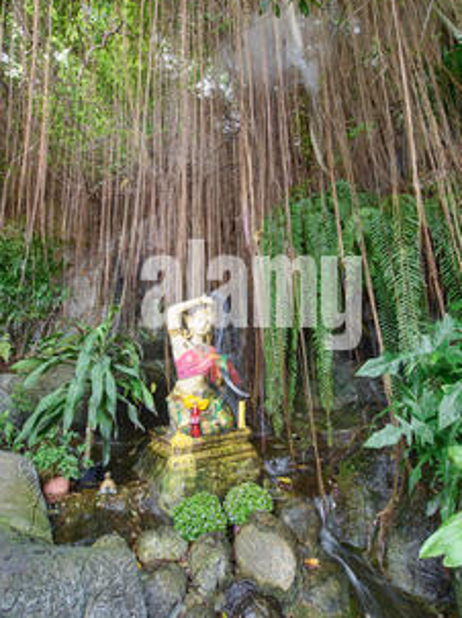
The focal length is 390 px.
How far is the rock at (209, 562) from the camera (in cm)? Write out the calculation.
Endpoints: (209, 534), (209, 598)
True size: about 28.5 cm
Size in pixels = 598 - 534 = 64 px
Distance from the camera = focal length * true size / size in pixels = 390 * 28.5 / 64 = 173.7 cm
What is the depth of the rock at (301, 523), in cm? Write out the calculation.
Endpoints: (283, 497), (317, 546)
True size: about 30.0 cm
Size in pixels = sqrt((317 - 283)^2 + (546 - 497)^2) = 60 px
Distance from the camera = focal length * true size / size in pixels = 390 * 30.0 / 60 = 195.0 cm
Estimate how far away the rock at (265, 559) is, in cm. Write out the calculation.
Endpoints: (266, 514), (266, 592)
True size: about 35.1 cm
Size in pixels = 592 - 514 = 78 px
Distance from the camera = focal length * true size / size in pixels = 390 * 35.1 / 78 = 175.5 cm
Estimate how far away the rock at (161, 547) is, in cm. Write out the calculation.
Endpoints: (136, 547), (188, 547)
True size: about 23.9 cm
Size in pixels = 188 - 136 = 52 px
Distance from the camera = focal length * true size / size in pixels = 390 * 23.9 / 52 = 179.2 cm
